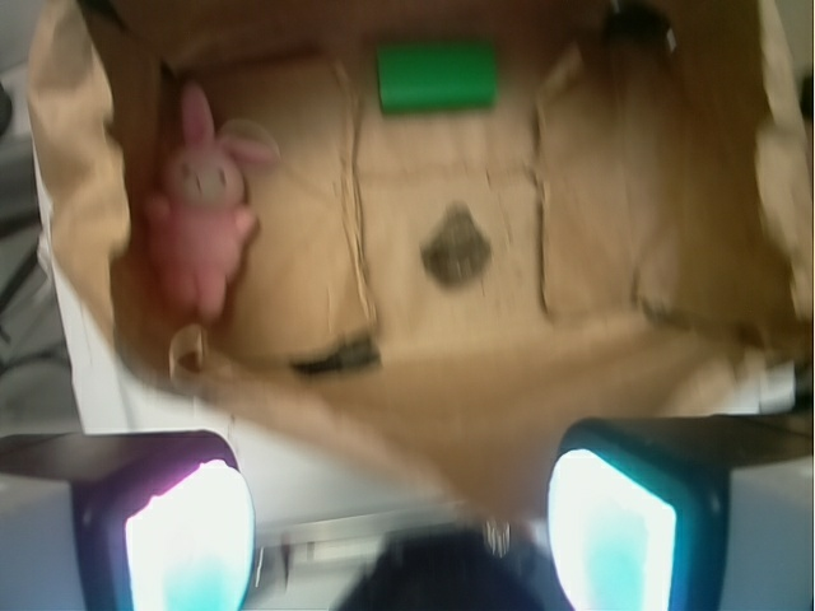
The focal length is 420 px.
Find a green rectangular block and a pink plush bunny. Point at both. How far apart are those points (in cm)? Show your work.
Green rectangular block: pixel (425, 77), depth ≈ 22.2 cm
Pink plush bunny: pixel (201, 222), depth ≈ 21.3 cm
Gap in the image plane ≈ 14.1 cm
Depth gap = 22.2 - 21.3 = 0.9 cm
Distance = √(gap in the image plane² + depth gap²) = √(14.1² + 0.9²) = 14.1 cm
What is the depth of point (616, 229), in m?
0.242
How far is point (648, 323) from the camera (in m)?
0.240
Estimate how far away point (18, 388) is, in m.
0.315
